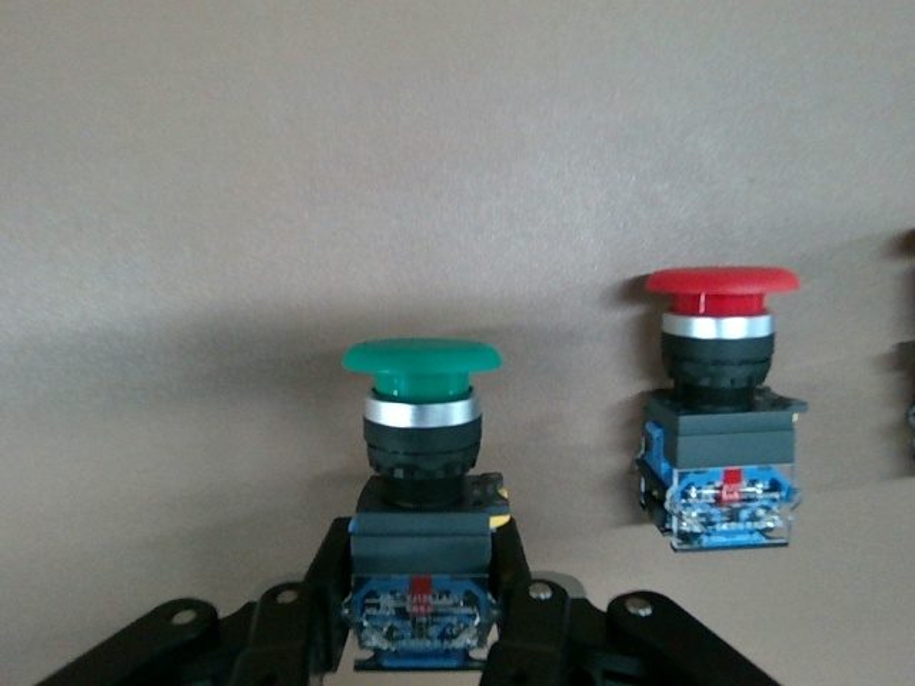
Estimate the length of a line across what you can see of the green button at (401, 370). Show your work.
Physical span ≈ 3.1 cm
Endpoints: (353, 370), (485, 370)
Apparent span = 485 − 353 = 132 px
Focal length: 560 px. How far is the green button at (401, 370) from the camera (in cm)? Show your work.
Depth = focal length × physical span / apparent span = 560 × 3.1 / 132 = 13.2 cm
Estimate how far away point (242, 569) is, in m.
0.18
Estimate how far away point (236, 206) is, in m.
0.17
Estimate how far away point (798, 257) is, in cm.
16.9
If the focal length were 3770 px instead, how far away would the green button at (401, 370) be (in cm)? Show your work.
Depth = focal length × physical span / apparent span = 3770 × 3.1 / 132 = 88.5 cm
